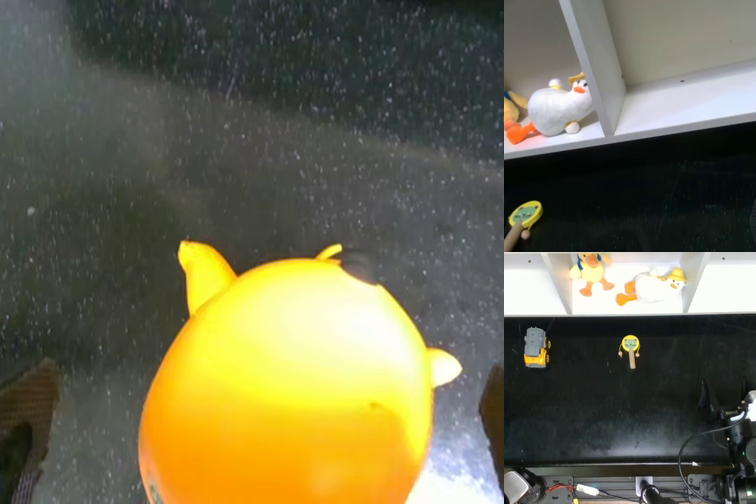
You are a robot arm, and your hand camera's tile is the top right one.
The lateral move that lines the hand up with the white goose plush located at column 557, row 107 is 4 inches left.
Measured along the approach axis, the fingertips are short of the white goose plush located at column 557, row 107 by 9 inches.
